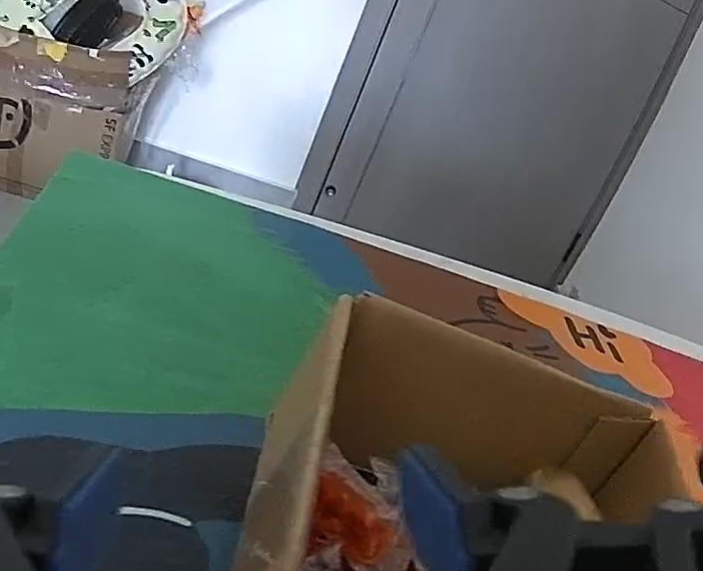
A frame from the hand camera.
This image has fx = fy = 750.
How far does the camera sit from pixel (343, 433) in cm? 31.4 cm
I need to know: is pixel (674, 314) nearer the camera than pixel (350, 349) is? no
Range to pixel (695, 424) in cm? 52.8 cm
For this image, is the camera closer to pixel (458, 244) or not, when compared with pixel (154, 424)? no
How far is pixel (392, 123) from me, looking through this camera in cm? 194.1 cm
